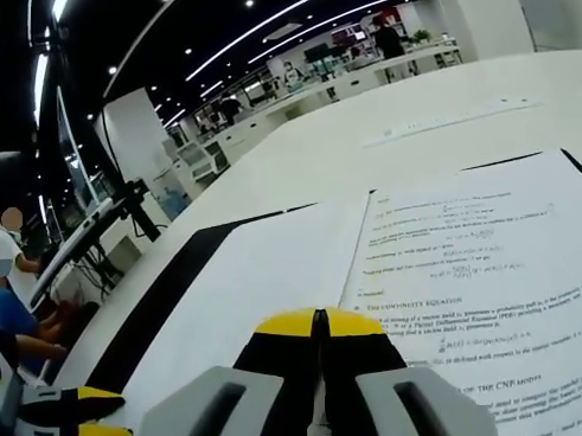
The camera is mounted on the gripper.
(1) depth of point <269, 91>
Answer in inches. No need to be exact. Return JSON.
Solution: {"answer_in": 209}
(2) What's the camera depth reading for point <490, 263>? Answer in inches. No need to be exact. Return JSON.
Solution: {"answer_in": 4}
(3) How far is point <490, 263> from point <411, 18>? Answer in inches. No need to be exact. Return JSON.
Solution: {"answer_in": 279}
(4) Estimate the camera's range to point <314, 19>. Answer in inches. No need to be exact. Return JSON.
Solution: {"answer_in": 188}
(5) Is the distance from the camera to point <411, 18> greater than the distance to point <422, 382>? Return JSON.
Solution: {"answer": true}
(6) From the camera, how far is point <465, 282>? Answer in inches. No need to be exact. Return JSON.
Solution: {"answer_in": 4}
